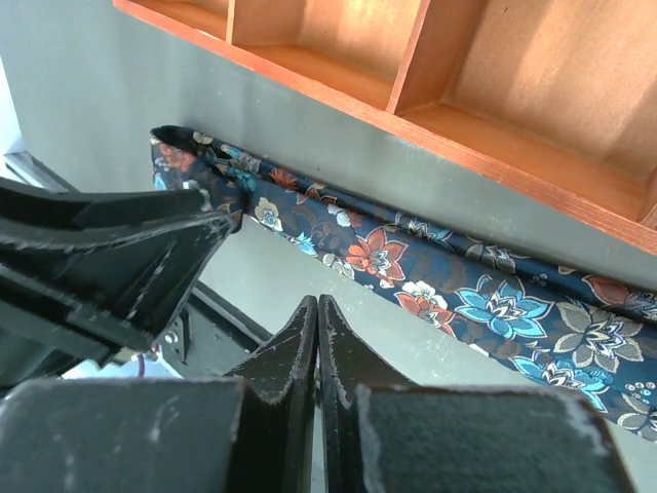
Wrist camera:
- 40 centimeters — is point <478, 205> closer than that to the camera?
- yes
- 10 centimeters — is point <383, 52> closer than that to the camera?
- no
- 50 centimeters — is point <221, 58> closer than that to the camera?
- yes
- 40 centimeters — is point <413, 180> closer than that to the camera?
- yes
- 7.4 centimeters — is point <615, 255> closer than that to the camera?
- no
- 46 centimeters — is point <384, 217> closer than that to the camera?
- yes
